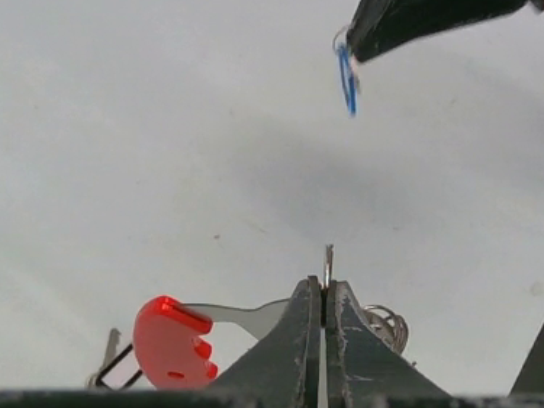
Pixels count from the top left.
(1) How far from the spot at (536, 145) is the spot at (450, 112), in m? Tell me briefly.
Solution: The straight-line distance between the spot at (450, 112) and the spot at (536, 145) is 0.085 metres.
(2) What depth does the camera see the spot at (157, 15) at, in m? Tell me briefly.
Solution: The distance between the lens and the spot at (157, 15) is 0.606 metres.
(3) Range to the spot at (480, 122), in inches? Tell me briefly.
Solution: The camera sees the spot at (480, 122) at a depth of 20.5 inches.
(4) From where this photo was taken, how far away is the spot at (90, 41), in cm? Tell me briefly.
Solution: Measured from the camera, the spot at (90, 41) is 58.4 centimetres away.
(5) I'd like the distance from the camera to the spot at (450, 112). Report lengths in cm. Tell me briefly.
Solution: The camera sees the spot at (450, 112) at a depth of 52.8 centimetres.
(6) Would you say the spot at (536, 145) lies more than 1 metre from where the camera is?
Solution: No
